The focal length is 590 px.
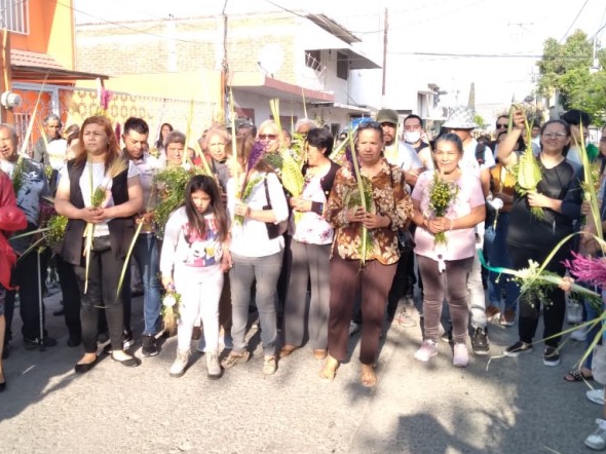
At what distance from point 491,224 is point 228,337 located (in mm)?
3058

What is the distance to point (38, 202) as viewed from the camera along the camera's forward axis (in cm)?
488

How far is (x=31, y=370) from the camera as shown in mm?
4534

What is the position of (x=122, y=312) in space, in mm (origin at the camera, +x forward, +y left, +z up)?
(4640, 1440, -683)

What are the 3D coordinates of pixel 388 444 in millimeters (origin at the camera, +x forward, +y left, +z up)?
(3572, -501, -1279)

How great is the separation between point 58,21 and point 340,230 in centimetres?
1103

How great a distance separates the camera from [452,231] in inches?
180

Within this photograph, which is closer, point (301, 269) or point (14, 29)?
point (301, 269)

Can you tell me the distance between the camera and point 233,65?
77.6 feet

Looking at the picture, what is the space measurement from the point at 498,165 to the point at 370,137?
1940 millimetres

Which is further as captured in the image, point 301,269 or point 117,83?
point 117,83

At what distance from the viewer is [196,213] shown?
14.3 ft

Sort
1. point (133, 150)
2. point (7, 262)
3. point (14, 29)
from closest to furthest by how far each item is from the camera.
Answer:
point (7, 262) → point (133, 150) → point (14, 29)

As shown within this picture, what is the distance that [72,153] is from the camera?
4467mm

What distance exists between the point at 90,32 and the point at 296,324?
2244 cm

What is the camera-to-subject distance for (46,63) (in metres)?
11.6

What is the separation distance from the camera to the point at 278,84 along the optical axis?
17327 millimetres

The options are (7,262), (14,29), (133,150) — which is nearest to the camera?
(7,262)

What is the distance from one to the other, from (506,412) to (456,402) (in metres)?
0.32

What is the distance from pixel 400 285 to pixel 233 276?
1.92 metres

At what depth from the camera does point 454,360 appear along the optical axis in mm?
4747

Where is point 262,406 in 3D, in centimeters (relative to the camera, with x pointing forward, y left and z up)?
(404, 28, -121)

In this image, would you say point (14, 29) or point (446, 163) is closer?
point (446, 163)
